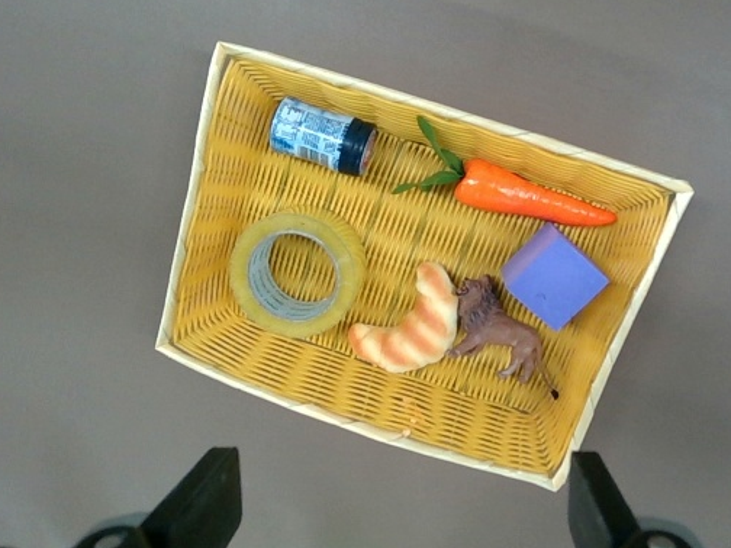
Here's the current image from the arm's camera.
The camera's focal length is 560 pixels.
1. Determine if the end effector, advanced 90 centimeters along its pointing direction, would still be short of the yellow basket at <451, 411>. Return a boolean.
False
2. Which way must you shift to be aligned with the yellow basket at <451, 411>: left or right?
right
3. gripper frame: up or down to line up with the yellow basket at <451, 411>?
down
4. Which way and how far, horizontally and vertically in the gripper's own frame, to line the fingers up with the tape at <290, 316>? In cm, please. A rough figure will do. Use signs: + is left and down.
(13, 3)
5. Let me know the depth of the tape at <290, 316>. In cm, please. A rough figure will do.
50
